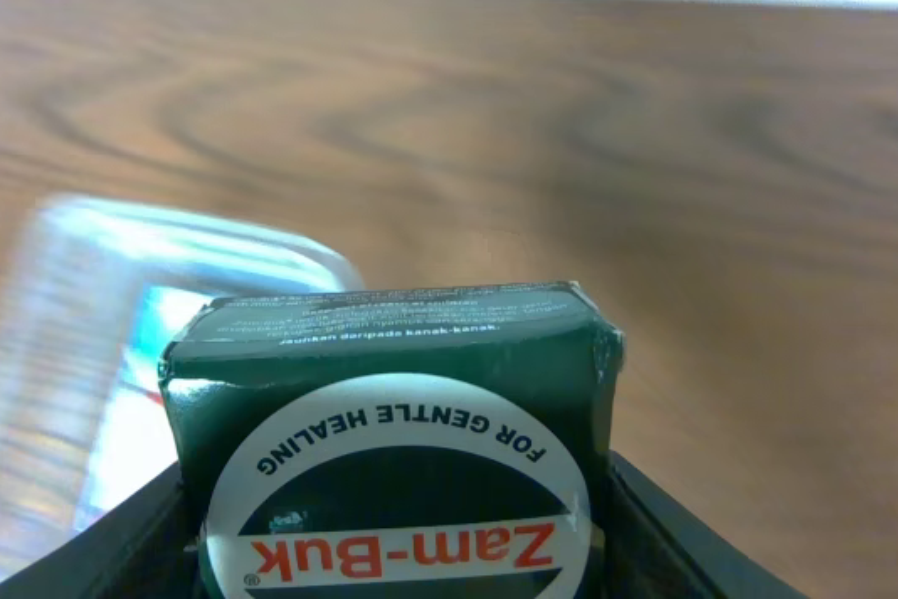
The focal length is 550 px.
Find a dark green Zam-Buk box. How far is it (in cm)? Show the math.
Pixel: (390, 414)
Edge pixels: (179, 451), (608, 438)
Apparent size = √((608 - 179)² + (451 - 438)²) = 429 px
Real size ≈ 5.7 cm
Distance = focal length × real size / apparent size = 550 × 5.7 / 429 = 7.3 cm
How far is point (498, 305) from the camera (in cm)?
8.1
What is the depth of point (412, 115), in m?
0.321
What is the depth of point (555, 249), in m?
0.296
